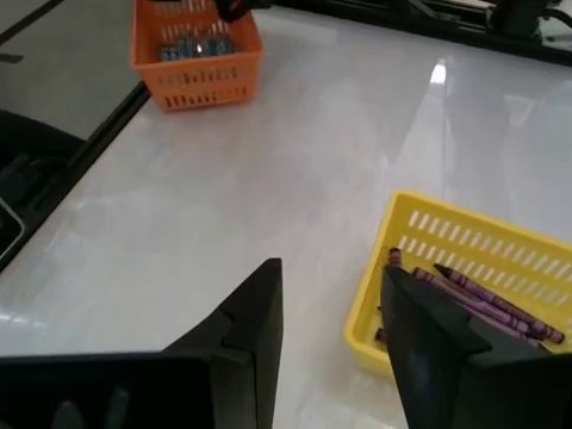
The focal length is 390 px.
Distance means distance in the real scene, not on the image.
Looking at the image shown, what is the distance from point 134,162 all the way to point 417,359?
1.018 feet

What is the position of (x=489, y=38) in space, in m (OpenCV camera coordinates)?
(0.250, -0.217, 0.467)

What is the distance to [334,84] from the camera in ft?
1.38

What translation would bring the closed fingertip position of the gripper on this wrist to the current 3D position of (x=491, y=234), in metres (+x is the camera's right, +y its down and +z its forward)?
(0.117, -0.007, 0.134)

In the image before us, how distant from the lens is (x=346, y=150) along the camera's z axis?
1.175 ft

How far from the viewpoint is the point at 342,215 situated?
12.29 inches

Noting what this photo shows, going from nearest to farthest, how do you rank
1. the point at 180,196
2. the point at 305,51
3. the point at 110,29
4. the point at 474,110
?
the point at 180,196 → the point at 474,110 → the point at 305,51 → the point at 110,29

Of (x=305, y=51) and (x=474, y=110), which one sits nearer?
(x=474, y=110)

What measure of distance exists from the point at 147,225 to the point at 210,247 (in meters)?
0.05

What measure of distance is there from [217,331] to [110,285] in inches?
9.12

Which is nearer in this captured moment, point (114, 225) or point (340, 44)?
point (114, 225)

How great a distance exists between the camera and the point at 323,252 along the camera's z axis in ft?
0.95

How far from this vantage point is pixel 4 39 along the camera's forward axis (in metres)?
1.89

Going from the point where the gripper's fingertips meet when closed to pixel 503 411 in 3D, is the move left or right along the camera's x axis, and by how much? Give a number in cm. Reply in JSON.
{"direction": "right", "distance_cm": 1.8}

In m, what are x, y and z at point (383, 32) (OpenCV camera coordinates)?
(0.126, -0.235, 0.497)

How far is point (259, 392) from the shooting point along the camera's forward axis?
6.5cm

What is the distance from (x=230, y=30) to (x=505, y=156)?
1.045 feet

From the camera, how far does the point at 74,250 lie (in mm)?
283

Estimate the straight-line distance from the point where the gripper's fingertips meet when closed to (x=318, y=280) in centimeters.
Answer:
17.0

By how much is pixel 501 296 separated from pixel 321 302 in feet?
0.42

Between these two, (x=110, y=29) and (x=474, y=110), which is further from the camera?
(x=110, y=29)

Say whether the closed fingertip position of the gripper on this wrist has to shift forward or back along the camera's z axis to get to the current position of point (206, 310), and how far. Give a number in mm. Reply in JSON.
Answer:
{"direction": "forward", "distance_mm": 151}

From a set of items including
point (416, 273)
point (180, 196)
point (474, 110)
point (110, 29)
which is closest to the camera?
point (416, 273)

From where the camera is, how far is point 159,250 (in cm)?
28.6

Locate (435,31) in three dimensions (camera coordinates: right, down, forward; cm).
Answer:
(19.0, -23.3, 48.5)

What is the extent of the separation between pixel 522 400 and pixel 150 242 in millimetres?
273

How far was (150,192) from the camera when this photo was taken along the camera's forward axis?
31.9 cm
